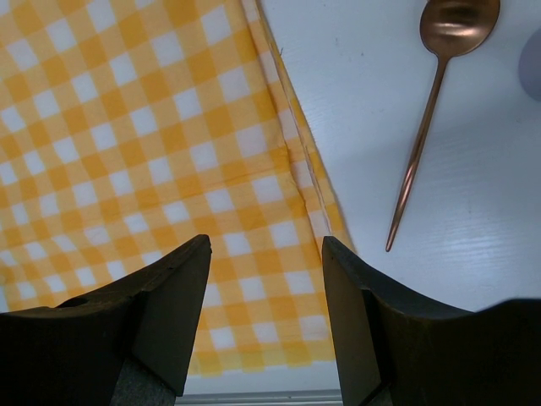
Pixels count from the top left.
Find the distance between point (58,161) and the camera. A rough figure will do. ~14 in
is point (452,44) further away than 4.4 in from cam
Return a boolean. True
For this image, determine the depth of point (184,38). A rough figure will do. ~11 in
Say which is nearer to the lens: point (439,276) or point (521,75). Point (521,75)
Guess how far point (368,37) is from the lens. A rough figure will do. ~10 in
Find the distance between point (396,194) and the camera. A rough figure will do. ~11 in
